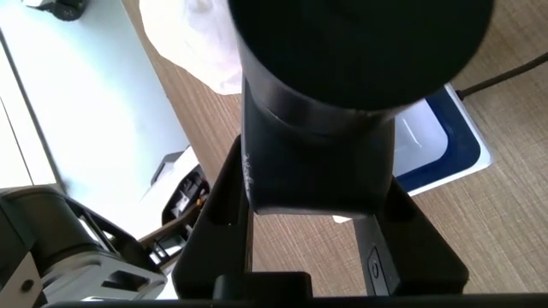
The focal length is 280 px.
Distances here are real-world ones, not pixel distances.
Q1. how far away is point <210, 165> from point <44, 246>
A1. Approximately 29.1 cm.

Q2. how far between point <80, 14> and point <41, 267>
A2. Approximately 173.7 cm.

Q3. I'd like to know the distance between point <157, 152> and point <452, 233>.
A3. Approximately 135.4 cm.

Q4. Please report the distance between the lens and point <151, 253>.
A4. Approximately 83.1 cm.

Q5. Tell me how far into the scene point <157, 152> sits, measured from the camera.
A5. Approximately 136.3 cm.

